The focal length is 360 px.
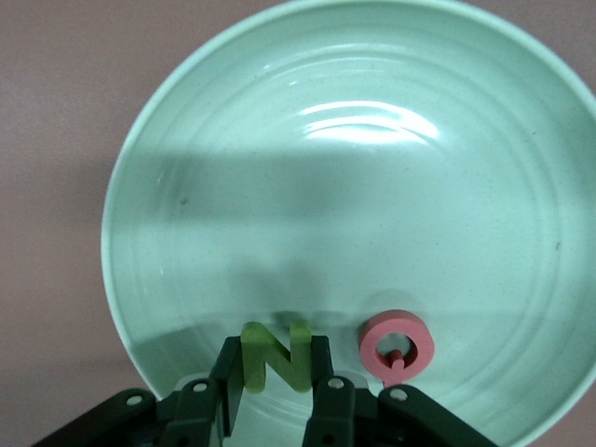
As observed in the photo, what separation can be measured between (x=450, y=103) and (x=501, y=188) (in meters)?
0.040

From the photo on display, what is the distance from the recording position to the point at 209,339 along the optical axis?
16.8 centimetres

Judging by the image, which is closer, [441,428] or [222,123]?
[441,428]

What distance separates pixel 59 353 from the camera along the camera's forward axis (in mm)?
181

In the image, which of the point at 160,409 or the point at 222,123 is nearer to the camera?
the point at 160,409

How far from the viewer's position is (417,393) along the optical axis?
0.356 ft

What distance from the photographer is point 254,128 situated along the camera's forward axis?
0.478 ft

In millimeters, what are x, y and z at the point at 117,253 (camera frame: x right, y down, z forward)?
(-73, 11, 143)

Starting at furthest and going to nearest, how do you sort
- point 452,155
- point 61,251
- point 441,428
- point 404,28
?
point 61,251 → point 452,155 → point 404,28 → point 441,428

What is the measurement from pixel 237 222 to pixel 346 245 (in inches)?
1.91

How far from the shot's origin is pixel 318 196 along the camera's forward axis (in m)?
0.151

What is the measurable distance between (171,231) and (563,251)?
16.2 centimetres

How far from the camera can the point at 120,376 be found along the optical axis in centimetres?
18.2

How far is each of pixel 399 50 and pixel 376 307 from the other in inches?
4.12

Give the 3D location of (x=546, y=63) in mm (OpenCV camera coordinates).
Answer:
(79, -52, 115)

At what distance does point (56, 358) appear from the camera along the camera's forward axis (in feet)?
0.597

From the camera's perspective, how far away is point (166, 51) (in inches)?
5.69

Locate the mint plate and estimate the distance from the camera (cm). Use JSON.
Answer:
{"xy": [345, 214], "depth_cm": 15.2}
